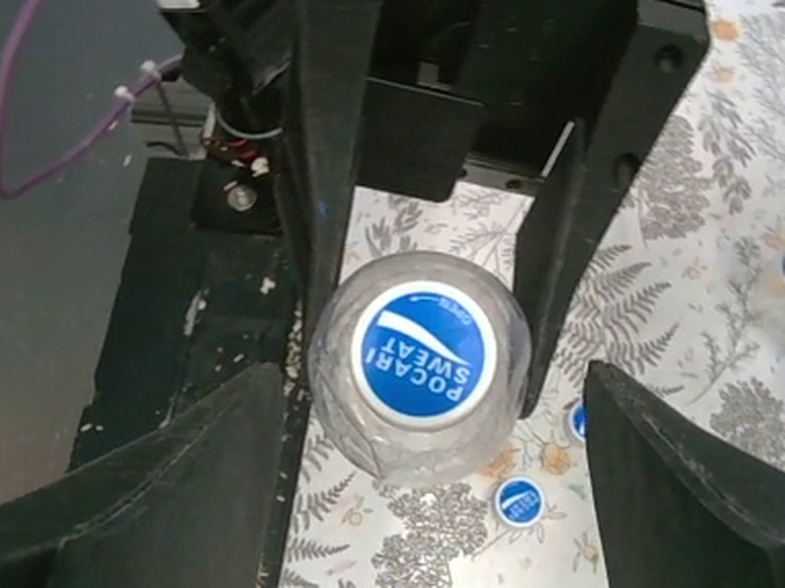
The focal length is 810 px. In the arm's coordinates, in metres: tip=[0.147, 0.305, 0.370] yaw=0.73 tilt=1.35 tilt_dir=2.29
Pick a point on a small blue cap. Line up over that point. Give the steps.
Small blue cap: pixel (519, 502)
Spot straight below the gripper: (433, 392)
Gap right in the image ≈ 0.049 m
Gap up in the image ≈ 0.046 m, ignoring height (the point only appears below the landing spot because of the viewpoint)
Image right, in the arm's axes = (cos(yaw), sin(yaw)) = (cos(0.73), sin(0.73)) = (0.745, 0.667)
Image up, in the arm's axes = (-sin(yaw), cos(yaw)) = (-0.667, 0.745)
Move = gap right * image right + gap up * image up = 0.049 * (0.745, 0.667) + 0.046 * (-0.667, 0.745) = (0.006, 0.067) m
Goal = tip + move = (0.147, 0.305) + (0.006, 0.067) = (0.153, 0.372) m
Length of the move = sqrt(0.006^2 + 0.067^2) = 0.067 m
Lined up before moving (within 0.02 m)? 0.067 >= 0.02, so no
